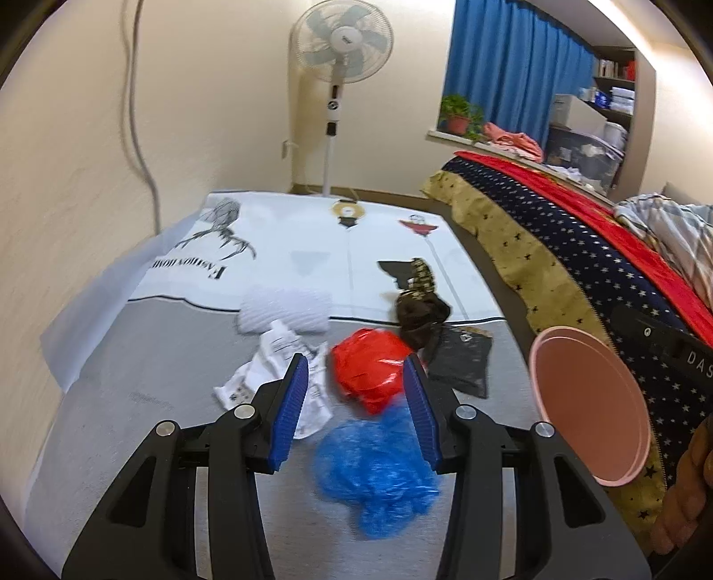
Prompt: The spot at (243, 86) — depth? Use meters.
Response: roughly 0.51 meters

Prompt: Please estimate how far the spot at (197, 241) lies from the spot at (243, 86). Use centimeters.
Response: roughly 46 centimeters

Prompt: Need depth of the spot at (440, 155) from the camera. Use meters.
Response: roughly 1.43 meters

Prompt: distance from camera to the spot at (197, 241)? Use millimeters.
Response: roughly 372 millimeters

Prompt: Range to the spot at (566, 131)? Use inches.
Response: roughly 60 inches

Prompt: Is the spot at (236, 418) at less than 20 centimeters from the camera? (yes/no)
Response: yes

